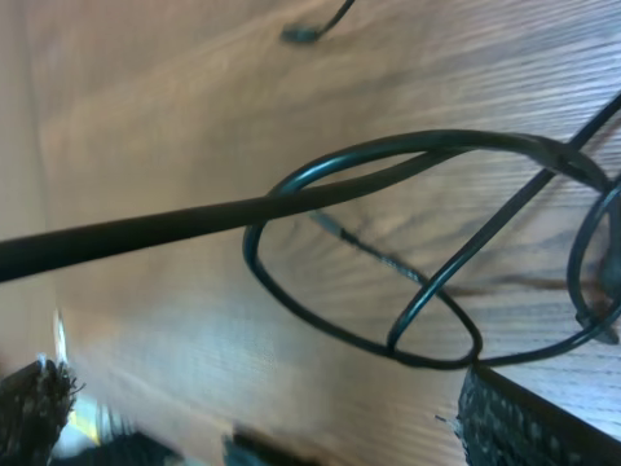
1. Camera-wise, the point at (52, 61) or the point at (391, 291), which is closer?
the point at (391, 291)
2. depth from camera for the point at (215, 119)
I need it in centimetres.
37 cm
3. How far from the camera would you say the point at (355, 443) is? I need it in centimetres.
32 cm
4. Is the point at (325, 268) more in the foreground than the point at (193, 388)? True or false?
true
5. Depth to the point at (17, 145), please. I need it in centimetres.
60 cm
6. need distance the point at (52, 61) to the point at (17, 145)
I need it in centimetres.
15 cm
